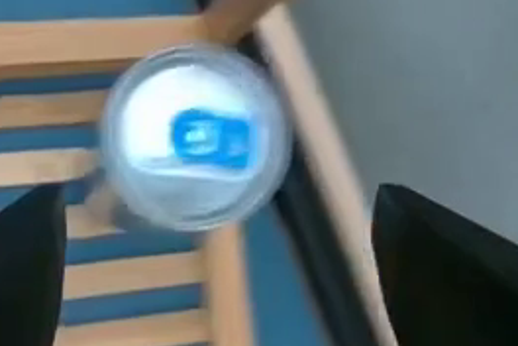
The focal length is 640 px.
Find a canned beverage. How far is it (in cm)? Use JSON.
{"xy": [195, 124], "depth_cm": 16.8}
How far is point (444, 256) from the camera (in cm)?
8.1
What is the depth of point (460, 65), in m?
1.223
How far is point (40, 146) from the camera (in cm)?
29.7
